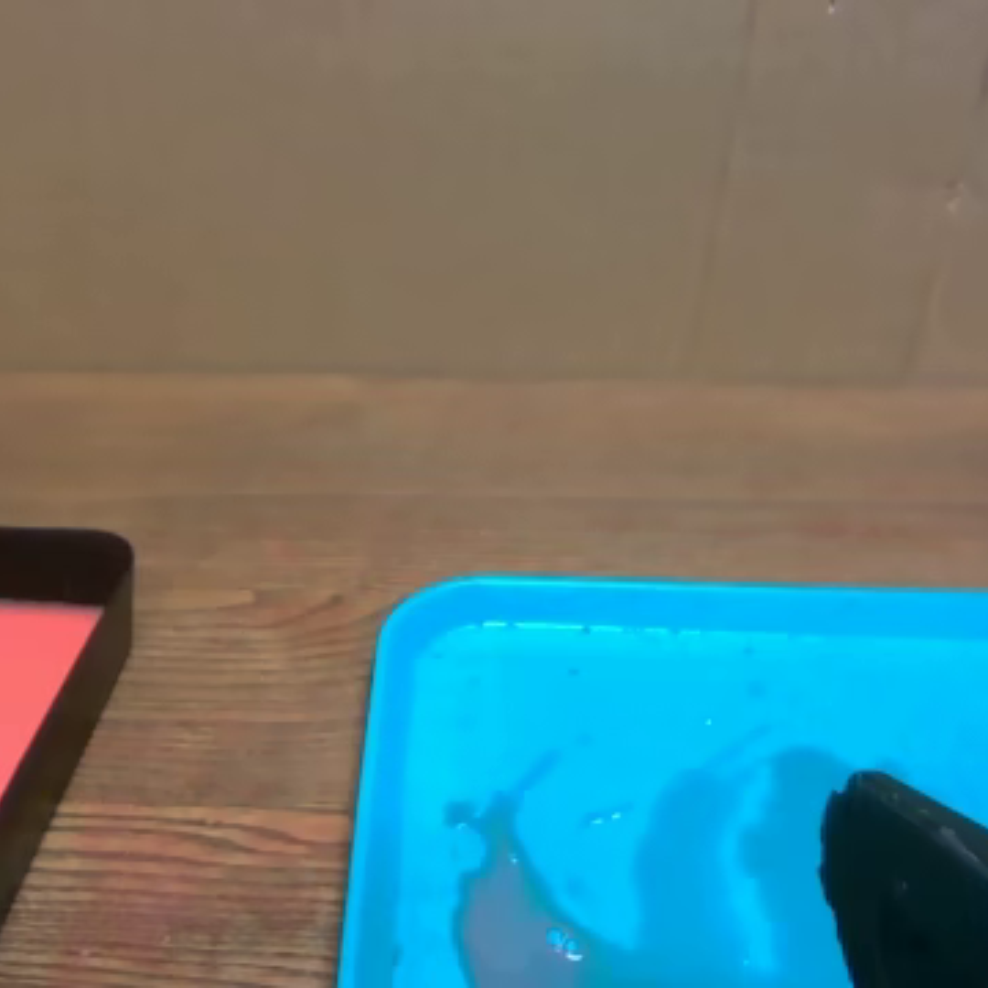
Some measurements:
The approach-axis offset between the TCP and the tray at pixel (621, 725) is 7 inches.
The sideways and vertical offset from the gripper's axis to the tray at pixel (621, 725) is 3 inches to the right and 6 inches down.
